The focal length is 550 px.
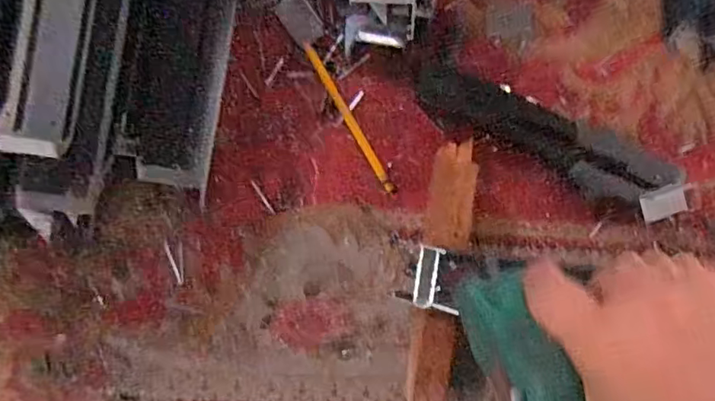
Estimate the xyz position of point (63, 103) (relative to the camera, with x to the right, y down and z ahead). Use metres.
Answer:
(-0.202, -0.067, 0.392)

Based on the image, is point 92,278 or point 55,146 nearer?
point 55,146

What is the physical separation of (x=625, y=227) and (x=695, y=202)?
2.93 inches

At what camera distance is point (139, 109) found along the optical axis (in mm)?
440

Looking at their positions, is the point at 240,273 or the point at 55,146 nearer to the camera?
the point at 55,146

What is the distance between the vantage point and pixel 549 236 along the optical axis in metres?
0.496

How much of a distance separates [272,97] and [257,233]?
11.8 centimetres

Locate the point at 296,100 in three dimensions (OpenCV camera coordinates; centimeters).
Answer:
(-5.3, -8.7, 48.4)

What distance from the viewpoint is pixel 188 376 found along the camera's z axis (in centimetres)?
48.5

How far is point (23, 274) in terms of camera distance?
1.540ft

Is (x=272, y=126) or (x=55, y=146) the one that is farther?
(x=272, y=126)

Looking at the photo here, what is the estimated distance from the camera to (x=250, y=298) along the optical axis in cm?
48.8

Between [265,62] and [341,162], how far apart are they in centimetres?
10.7

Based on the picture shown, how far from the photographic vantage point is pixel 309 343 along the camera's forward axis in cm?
49.1

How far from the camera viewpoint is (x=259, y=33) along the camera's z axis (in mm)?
473

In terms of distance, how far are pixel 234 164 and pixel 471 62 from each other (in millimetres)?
226

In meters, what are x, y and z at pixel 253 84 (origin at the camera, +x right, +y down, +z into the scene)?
(-0.088, -0.100, 0.479)

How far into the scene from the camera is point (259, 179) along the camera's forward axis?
1.589ft

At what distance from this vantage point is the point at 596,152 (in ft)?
1.581

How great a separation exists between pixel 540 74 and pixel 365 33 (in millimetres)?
164
